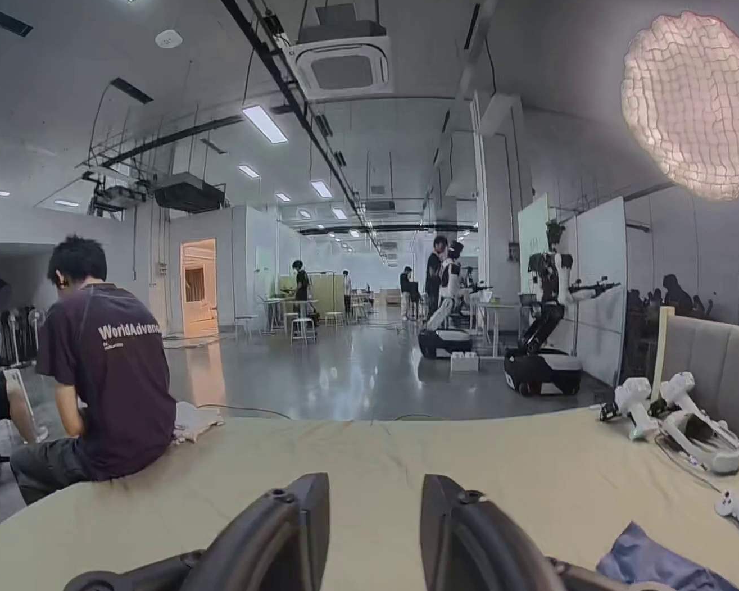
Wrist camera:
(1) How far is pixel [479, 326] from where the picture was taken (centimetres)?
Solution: 428.7 cm
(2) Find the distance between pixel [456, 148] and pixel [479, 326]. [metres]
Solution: 4.474 m
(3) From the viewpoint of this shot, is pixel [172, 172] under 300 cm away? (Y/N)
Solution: N
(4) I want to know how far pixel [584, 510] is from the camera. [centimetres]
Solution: 43.2 cm
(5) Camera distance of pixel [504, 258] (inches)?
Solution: 221.7 in
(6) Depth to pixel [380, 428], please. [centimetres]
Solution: 92.6 cm
